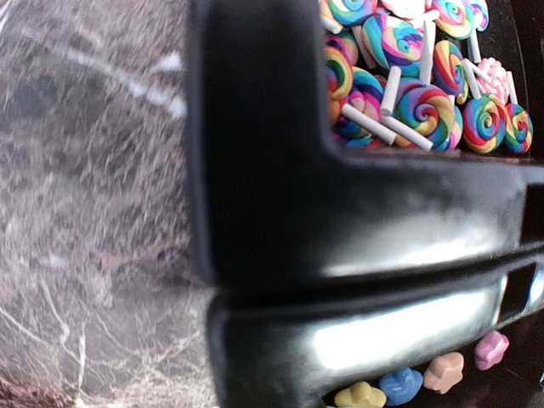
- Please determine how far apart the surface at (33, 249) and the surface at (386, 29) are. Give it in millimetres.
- 170 millimeters.
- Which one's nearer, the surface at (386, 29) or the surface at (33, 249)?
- The surface at (386, 29).
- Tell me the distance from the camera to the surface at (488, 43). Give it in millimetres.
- 95 millimeters.
